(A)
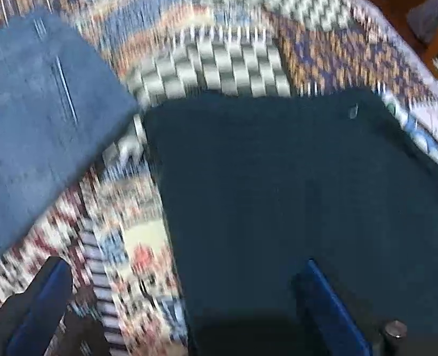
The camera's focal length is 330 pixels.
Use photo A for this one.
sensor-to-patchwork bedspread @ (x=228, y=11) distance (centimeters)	31.2
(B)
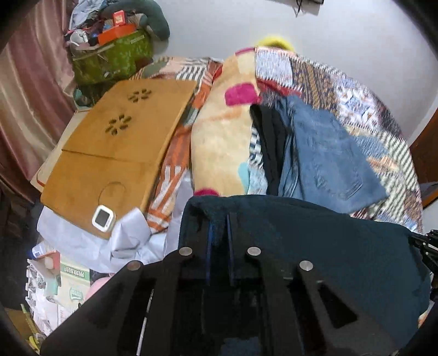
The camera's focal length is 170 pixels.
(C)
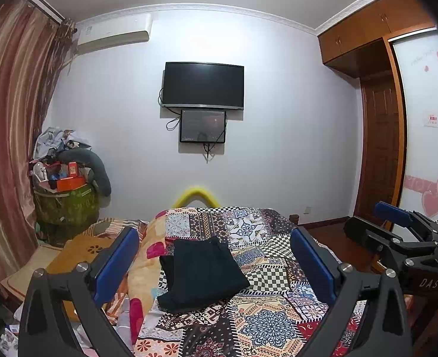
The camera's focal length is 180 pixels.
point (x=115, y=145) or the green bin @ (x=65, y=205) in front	green bin @ (x=65, y=205)
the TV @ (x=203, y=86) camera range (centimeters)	148.1
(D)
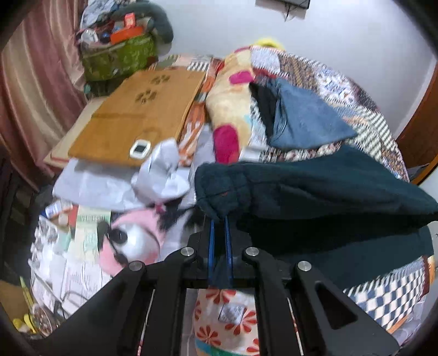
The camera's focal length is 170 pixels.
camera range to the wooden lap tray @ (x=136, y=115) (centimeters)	42.1
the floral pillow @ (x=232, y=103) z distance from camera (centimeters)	43.2
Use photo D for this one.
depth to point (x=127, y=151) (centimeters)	34.9
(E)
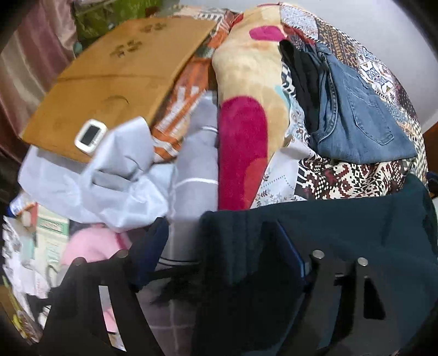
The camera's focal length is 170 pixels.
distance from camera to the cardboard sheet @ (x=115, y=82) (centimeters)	21.2
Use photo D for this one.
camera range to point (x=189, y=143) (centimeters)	43.4
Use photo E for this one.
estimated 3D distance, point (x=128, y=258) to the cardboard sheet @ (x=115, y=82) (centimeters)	28.1
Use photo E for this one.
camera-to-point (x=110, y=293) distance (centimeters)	4.5
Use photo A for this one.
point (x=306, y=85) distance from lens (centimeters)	32.1
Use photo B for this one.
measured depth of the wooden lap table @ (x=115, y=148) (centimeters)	33.3
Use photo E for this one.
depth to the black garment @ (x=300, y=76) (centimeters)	25.1
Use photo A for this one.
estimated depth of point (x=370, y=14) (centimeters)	46.4
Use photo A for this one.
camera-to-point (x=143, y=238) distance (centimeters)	19.7
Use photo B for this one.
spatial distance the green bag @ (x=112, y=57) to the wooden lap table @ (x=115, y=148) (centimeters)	96.4
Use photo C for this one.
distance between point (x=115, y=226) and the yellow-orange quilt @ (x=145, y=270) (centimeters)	53.1
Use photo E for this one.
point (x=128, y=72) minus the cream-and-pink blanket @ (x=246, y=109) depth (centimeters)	4.6
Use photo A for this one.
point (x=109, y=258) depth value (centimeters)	18.9
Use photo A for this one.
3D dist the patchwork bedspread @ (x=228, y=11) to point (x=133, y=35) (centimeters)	10.7
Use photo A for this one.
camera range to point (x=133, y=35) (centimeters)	32.5
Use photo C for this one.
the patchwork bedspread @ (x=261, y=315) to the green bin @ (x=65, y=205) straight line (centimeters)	154.4
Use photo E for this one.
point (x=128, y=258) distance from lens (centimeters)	6.9
